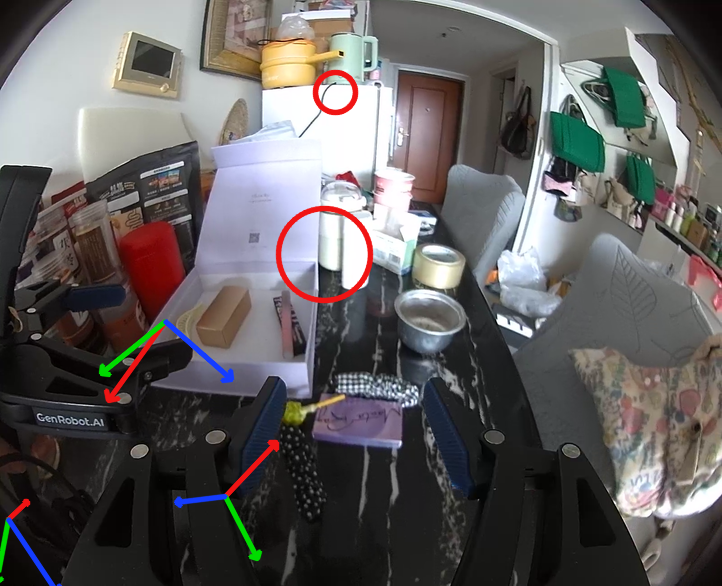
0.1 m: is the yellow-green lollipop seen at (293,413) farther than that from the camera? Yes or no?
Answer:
yes
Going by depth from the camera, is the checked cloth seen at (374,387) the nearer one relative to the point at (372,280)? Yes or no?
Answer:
yes
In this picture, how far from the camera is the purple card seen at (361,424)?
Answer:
Its depth is about 0.266 m.
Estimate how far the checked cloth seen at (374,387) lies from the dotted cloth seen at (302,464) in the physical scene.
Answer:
My estimate is 0.111 m.
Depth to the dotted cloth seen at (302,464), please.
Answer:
Its depth is about 0.238 m.
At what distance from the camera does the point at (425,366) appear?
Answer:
Roughly 0.354 m.
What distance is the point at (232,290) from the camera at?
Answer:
0.399 m from the camera.
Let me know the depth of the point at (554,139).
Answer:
Its depth is about 1.157 m.
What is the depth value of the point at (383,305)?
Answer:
Depth: 0.459 m.
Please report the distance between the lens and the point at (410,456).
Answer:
It's 0.251 m away.
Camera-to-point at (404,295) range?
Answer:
Somewhere near 0.389 m.
